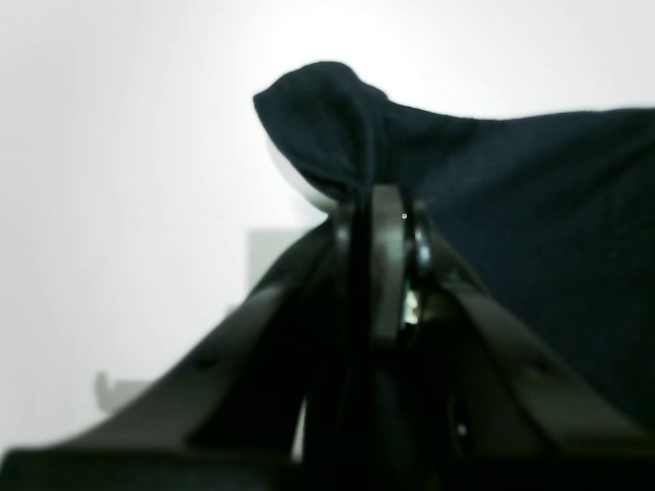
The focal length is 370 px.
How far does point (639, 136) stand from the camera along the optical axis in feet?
0.438

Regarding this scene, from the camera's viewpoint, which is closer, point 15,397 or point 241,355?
point 241,355

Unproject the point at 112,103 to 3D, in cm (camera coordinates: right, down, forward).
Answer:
(-9.1, -6.1, 17.3)

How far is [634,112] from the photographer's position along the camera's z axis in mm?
135

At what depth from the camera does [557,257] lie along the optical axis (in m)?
0.135

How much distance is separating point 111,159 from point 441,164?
0.140 m

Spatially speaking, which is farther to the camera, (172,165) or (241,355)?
(172,165)

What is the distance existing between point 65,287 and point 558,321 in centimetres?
20.7

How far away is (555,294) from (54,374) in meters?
0.215

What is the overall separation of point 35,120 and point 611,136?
244mm

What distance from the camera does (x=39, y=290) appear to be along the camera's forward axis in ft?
0.583

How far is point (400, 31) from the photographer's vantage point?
0.154 metres

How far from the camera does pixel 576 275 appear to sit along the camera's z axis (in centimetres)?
13.4

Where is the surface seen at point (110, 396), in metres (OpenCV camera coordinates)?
(-0.093, 0.065, 0.173)

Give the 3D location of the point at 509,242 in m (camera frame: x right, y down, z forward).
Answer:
(0.071, -0.001, 0.137)

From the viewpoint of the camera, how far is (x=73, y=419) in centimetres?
17.6

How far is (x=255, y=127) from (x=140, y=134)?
0.050 m

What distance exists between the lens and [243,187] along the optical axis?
16.4 centimetres

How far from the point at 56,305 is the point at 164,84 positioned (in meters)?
0.107

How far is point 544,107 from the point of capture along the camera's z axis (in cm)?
14.3

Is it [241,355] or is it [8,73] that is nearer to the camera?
[241,355]
